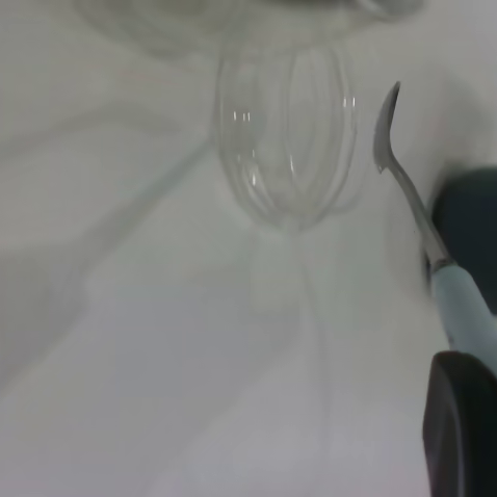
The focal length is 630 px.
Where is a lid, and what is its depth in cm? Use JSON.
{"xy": [284, 145], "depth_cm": 26.8}
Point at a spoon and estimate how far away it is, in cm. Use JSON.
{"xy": [415, 195], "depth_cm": 37.8}
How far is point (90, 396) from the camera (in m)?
0.20
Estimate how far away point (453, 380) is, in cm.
11.2
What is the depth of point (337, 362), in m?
0.33
